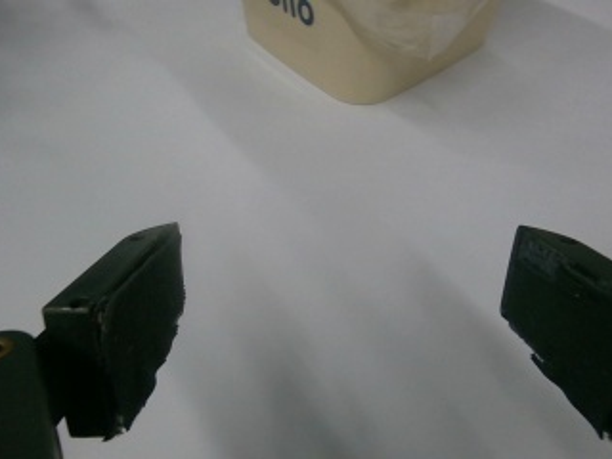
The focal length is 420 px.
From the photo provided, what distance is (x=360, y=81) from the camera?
252mm

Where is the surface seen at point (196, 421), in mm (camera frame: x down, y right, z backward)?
(73, -42, -157)

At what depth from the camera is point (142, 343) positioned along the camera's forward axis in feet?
0.239

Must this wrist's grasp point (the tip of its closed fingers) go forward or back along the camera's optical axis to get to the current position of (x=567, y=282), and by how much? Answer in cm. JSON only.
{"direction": "back", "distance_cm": 3.8}

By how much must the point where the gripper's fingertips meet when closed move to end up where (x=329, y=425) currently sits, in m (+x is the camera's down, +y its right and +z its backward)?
(0.067, 0.001, -0.044)

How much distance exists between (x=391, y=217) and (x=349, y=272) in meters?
0.040

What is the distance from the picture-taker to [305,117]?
26.0cm

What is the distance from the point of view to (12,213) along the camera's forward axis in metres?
0.218

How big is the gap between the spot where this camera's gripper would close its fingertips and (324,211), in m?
0.105

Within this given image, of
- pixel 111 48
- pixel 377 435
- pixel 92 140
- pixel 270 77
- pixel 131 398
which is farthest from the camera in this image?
pixel 111 48

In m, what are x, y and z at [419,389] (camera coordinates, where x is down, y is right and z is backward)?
(0.063, 0.045, -0.163)

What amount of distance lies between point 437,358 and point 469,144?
134 mm

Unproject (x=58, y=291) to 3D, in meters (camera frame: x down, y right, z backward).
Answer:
(0.029, -0.115, -0.191)

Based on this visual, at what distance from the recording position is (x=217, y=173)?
0.233 m

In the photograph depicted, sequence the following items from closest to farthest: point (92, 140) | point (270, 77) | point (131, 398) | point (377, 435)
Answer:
point (131, 398), point (377, 435), point (92, 140), point (270, 77)

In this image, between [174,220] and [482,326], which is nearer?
[482,326]

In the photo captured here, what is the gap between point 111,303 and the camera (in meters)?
0.064

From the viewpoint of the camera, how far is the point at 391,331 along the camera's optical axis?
6.99 inches

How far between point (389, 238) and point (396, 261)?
1.3 cm

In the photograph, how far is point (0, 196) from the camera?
0.225 m

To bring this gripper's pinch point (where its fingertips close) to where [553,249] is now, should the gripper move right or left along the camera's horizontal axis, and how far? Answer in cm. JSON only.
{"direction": "right", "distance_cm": 3.8}

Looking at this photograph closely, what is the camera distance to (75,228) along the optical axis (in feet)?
0.695

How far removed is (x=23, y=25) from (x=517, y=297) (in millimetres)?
408

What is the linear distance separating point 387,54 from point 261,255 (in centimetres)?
13.4

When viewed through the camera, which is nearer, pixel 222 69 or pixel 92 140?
pixel 92 140

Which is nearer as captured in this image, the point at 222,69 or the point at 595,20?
the point at 222,69

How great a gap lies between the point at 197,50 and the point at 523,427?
0.304 metres
